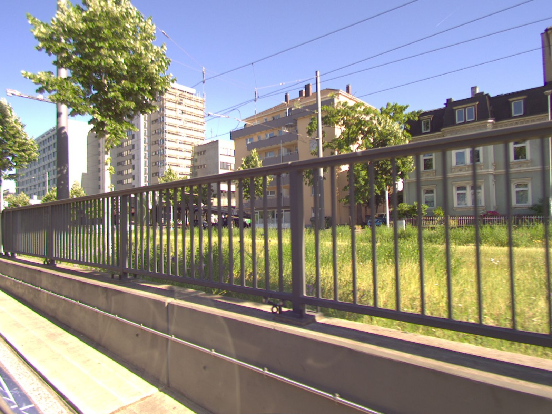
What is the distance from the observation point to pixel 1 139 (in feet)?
45.8

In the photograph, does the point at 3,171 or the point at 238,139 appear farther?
the point at 238,139

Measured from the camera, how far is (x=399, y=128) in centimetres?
1705

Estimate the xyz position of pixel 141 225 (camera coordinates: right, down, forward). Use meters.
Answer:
(-1.38, 0.19, 3.53)

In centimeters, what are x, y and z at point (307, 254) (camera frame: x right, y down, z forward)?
(65, 96, 716)

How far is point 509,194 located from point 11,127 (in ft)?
117

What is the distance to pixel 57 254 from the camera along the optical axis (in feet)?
23.5

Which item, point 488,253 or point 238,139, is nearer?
point 488,253

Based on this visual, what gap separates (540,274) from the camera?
525 cm

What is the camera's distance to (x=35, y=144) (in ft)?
48.1

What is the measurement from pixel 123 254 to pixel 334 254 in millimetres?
4374

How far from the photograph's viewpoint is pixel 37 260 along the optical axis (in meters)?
7.30

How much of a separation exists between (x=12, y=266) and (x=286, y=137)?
41.4 metres

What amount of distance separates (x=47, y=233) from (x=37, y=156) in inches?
451

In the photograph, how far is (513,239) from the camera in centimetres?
1119

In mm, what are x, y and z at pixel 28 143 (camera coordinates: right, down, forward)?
(-10519, -2642, 14481)

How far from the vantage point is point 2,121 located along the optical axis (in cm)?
1363

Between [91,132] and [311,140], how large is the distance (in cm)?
3710

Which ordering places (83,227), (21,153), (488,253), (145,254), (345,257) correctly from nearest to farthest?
(83,227) → (345,257) → (145,254) → (488,253) → (21,153)

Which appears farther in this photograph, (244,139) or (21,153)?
(244,139)

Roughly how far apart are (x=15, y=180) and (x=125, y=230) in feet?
48.4

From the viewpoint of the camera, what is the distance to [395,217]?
3355 cm

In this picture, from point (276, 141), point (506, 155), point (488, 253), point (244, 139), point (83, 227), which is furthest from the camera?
point (244, 139)
